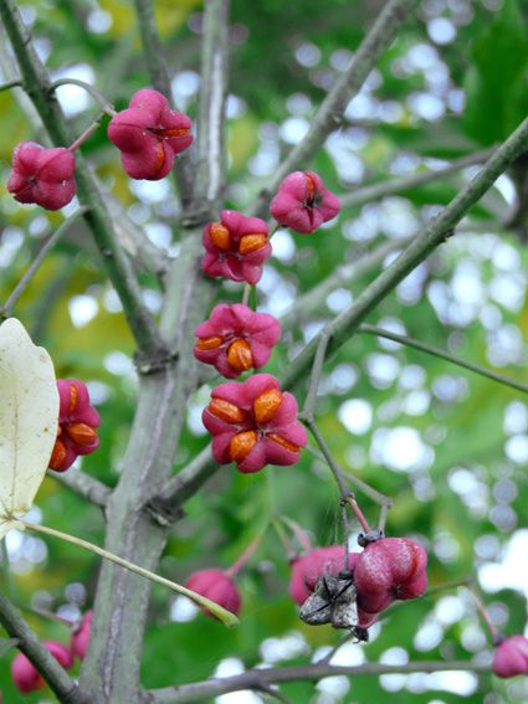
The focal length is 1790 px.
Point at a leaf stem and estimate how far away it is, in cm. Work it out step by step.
Position in the image: (136, 569)
Edges: (16, 519), (237, 618)
Span in pixels = sqrt((237 - 16)**2 + (618 - 519)**2) = 242 px
Real span ~ 2.9 cm
Distance from the camera = focal length * real span / span in pixels = 1790 * 2.9 / 242 = 21.5 cm
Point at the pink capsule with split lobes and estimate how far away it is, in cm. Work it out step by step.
Position in the image: (254, 424)
Edges: (211, 397), (300, 452)
Span in pixels = sqrt((300 - 211)**2 + (452 - 397)**2) = 105 px
Real span ~ 1.4 cm
Distance from the camera = focal length * real span / span in pixels = 1790 * 1.4 / 105 = 23.9 cm
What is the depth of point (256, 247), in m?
0.250
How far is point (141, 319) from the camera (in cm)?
27.6
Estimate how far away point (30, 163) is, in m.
0.243
